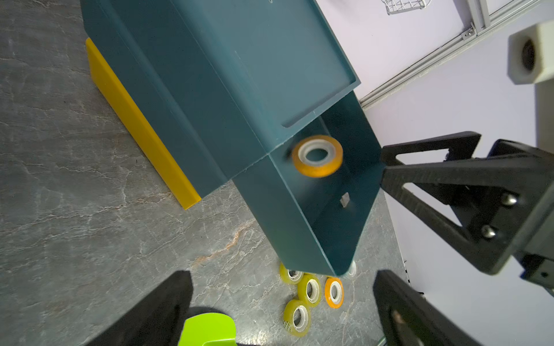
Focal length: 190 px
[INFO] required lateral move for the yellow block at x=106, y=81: left
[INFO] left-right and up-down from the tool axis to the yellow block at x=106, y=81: 0.20 m to the left, 0.07 m up
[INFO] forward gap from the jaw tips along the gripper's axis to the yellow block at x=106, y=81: 0.18 m
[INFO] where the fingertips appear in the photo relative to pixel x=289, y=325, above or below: above
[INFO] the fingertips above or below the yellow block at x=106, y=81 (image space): below
